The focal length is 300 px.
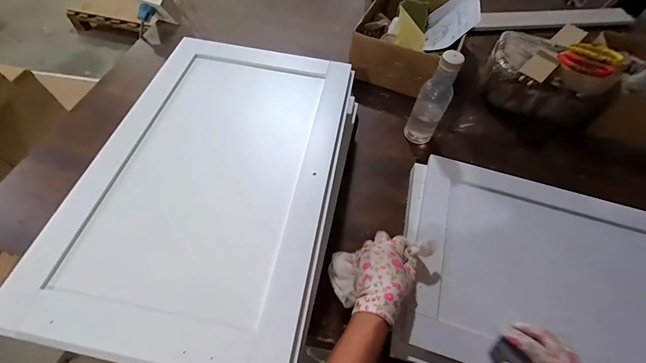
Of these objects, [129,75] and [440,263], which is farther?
[129,75]

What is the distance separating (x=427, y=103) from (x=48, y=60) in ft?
7.705

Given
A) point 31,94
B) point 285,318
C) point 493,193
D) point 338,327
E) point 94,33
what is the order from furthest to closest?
point 94,33 > point 31,94 > point 493,193 > point 338,327 > point 285,318

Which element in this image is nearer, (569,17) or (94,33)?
(569,17)

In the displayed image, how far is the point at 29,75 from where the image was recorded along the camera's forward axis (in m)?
1.122

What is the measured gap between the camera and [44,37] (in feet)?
6.342

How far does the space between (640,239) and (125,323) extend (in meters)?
0.813

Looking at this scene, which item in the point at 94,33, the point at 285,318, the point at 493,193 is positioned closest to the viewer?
the point at 285,318

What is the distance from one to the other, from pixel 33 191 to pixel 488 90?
0.978 metres

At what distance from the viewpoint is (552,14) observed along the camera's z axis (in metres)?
0.905

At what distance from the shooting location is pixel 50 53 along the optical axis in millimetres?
1880

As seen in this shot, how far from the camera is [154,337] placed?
0.344 m

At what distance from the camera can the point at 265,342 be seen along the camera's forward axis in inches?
13.95

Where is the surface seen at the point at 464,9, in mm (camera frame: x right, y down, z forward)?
(367, -446, 780)

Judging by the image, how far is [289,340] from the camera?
0.359 metres

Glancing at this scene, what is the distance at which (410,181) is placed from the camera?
622mm

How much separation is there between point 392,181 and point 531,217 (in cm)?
26.6

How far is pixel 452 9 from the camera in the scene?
0.825 metres

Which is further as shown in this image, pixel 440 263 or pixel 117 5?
pixel 117 5

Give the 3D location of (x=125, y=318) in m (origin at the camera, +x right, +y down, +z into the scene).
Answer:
(-0.232, 0.161, 0.354)

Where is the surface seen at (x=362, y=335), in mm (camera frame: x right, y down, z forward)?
(49, 190, 372)

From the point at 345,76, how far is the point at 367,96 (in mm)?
187

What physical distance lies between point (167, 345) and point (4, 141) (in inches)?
50.06
